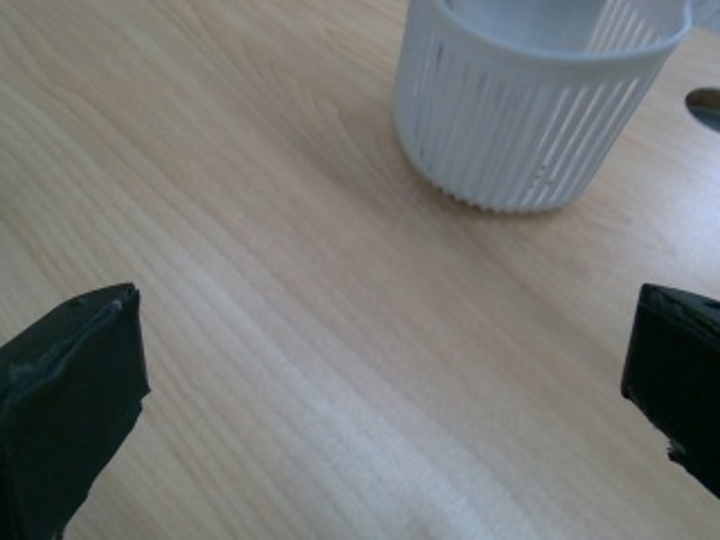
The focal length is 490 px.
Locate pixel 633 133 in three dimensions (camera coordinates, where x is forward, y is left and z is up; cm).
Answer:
(29.2, -16.0, 8.0)

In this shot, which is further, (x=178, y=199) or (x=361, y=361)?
(x=178, y=199)

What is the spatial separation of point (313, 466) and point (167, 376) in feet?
0.222

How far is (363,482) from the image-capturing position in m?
0.174

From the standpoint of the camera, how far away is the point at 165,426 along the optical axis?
179 millimetres

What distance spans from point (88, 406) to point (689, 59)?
41.3cm

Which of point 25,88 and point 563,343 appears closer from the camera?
point 563,343

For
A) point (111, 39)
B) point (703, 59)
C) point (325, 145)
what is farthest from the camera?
point (703, 59)

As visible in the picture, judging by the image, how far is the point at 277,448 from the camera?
0.178 meters

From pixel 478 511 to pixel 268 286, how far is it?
120 mm

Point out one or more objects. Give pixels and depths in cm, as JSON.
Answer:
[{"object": "ribbed white basket", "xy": [525, 106], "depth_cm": 18.8}]

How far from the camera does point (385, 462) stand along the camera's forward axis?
0.585 ft

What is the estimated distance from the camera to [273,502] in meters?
0.168

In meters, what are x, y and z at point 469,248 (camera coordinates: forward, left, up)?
(0.235, -0.052, 0.010)

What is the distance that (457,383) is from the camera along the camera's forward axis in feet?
0.646

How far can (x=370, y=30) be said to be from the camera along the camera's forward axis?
1.112 feet

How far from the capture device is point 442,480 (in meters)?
0.176

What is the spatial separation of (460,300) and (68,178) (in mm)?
205
